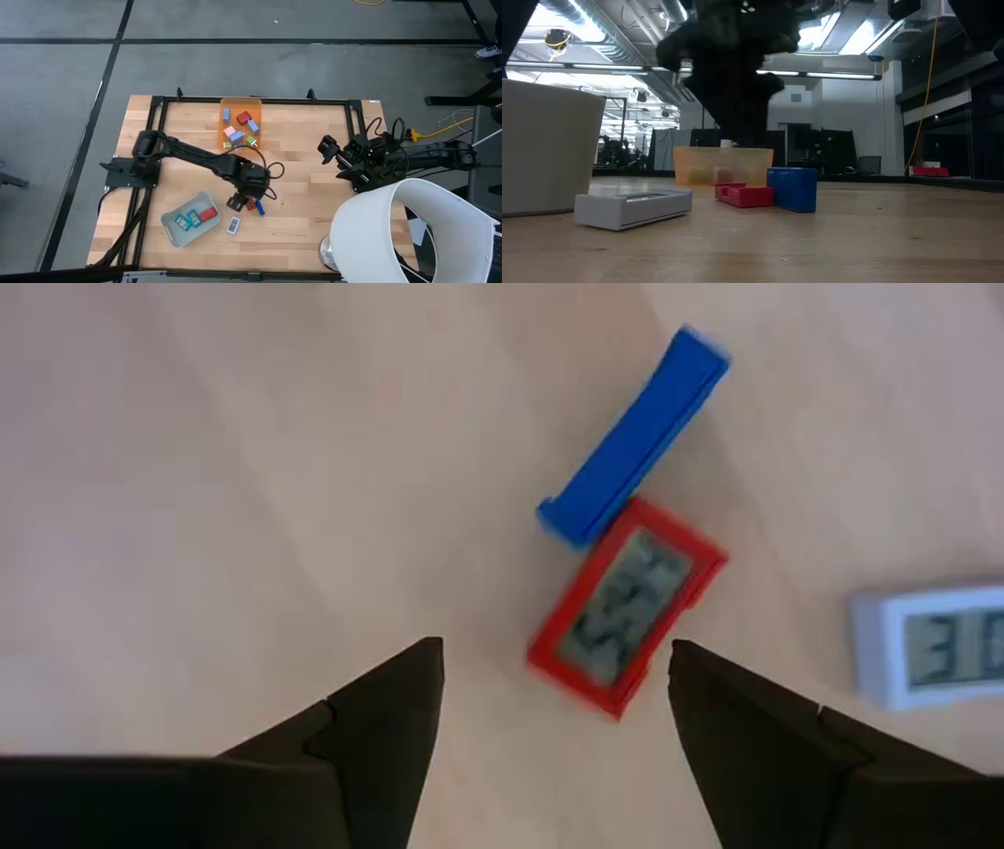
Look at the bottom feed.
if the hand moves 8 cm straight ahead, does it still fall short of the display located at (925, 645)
No.
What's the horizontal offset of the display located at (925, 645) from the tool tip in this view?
Right: 11.8 cm.
